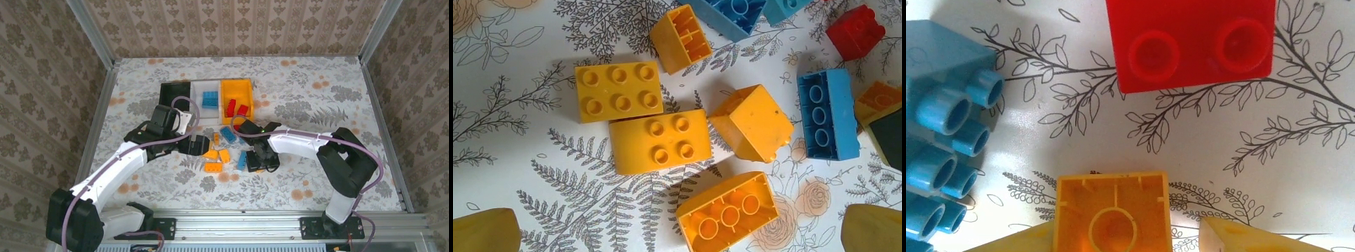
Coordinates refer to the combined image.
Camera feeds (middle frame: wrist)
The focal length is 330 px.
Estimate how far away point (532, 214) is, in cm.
18.4
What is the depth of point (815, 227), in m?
0.247
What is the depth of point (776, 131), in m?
0.207
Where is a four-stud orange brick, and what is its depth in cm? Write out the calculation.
Location: (658, 141)
Edges: (611, 150), (708, 135)
Span in pixels = √((708 − 611)² + (150 − 135)²) = 98 px
True span ≈ 6.0 cm
Depth = focal length × true span ÷ span in pixels = 330 × 6.0 ÷ 98 = 20.2 cm
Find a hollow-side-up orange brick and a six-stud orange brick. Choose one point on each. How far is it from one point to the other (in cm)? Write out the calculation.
Hollow-side-up orange brick: pixel (727, 216), depth ≈ 20.5 cm
Six-stud orange brick: pixel (618, 90), depth ≈ 18.7 cm
Offset across the image ≈ 10.2 cm
Depth offset = 20.5 − 18.7 = 1.8 cm
Straight-line distance = √(offset across the image² + depth offset²) = √(10.2² + 1.8²) = 10.4 cm
